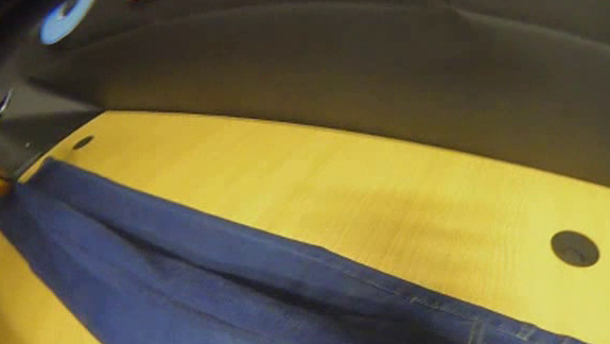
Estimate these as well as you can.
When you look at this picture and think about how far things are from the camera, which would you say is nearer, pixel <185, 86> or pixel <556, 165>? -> pixel <556, 165>
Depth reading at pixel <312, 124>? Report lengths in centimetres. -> 45.4 cm
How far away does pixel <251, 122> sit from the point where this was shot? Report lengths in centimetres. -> 50.3 cm
